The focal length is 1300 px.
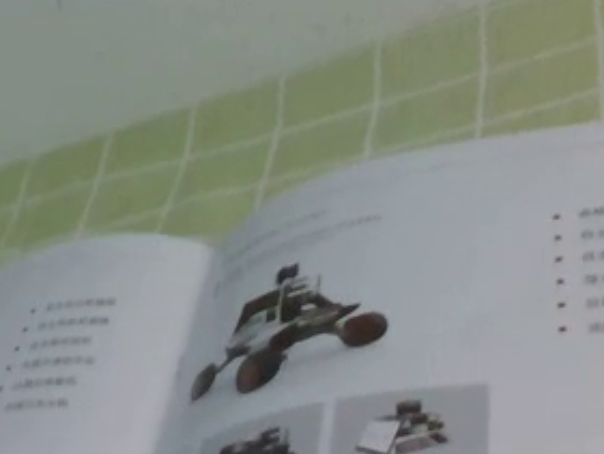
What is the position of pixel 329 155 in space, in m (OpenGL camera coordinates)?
(0.011, 0.029, -0.544)

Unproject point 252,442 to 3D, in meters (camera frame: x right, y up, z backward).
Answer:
(-0.015, -0.066, -0.397)

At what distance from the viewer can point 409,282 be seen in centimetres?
42.6

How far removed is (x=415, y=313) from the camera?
41.4 cm

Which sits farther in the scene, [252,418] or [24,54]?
[24,54]

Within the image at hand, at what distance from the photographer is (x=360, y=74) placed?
585 millimetres

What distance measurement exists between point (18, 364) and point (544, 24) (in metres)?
0.26

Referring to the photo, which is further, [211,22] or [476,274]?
[211,22]

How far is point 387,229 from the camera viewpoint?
1.484 feet

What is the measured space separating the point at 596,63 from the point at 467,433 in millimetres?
199

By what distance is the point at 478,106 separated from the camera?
0.53 metres

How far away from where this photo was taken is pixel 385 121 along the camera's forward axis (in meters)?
0.55

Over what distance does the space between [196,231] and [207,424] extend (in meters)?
0.14

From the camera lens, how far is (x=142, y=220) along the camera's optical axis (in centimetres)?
56.8

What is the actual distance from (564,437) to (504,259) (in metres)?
0.08

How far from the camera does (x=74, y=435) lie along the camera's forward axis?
448 millimetres

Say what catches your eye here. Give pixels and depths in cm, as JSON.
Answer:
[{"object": "page", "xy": [493, 323], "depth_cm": 39.9}]

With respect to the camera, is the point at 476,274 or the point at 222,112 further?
the point at 222,112
